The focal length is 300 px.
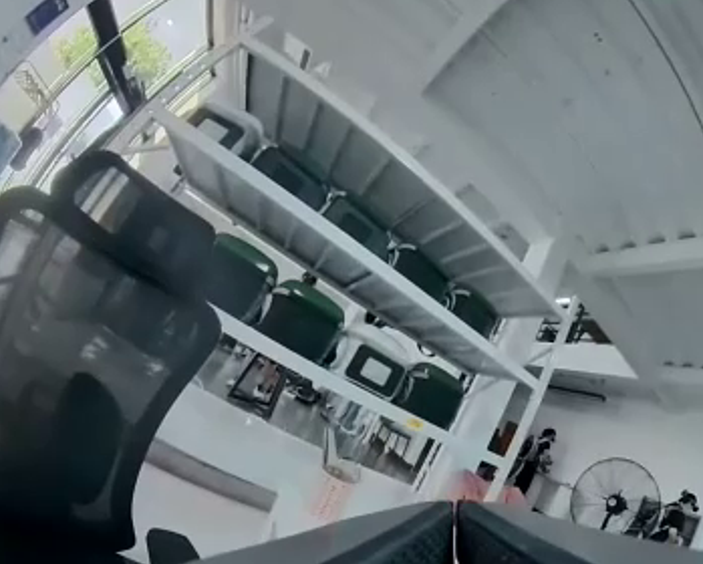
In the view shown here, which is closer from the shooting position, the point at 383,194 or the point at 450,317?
the point at 450,317

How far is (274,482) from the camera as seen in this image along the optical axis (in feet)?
3.28

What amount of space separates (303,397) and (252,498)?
455.6 cm

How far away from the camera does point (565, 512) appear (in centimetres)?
312.8

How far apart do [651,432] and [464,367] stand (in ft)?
13.78

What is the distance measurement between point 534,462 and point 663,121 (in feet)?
17.31

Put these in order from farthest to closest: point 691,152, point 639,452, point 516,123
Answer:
1. point 639,452
2. point 516,123
3. point 691,152

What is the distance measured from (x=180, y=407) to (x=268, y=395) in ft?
9.37

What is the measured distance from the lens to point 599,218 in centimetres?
193.5

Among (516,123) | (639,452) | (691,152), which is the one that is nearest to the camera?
(691,152)

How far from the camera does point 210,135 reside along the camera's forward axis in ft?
4.01

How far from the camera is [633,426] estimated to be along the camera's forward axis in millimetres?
3096

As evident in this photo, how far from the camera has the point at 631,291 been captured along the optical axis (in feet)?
7.10

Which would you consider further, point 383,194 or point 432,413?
point 383,194

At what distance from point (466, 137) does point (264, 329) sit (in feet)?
6.13

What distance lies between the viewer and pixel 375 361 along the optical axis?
125.5 centimetres

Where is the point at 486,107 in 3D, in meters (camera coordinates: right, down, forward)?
(0.850, -1.279, 1.960)

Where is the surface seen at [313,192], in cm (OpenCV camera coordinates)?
(-16.0, -36.0, 129.8)

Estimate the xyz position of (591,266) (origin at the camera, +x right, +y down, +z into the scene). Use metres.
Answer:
(2.072, -0.241, 2.192)

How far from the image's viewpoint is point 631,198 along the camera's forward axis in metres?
1.60

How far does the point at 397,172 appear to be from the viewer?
1.39 m

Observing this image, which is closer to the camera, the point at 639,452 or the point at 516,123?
the point at 516,123

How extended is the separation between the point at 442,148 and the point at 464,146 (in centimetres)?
16.7
